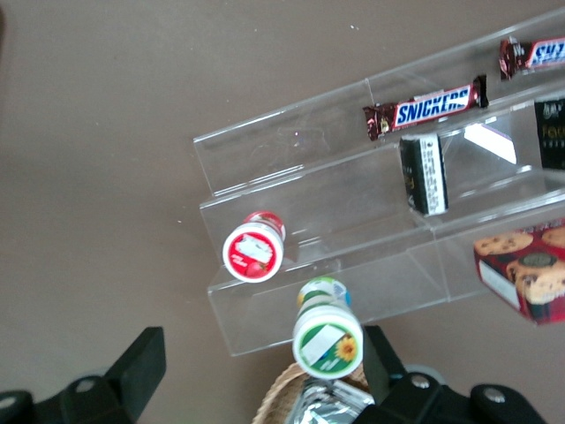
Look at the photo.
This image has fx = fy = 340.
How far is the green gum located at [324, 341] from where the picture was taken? about 10.0 inches
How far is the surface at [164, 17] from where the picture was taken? about 17.2 inches
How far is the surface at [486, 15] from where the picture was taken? about 16.3 inches
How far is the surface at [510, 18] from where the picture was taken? about 16.2 inches
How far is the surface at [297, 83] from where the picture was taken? about 17.4 inches
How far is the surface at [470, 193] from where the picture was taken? about 17.3 inches
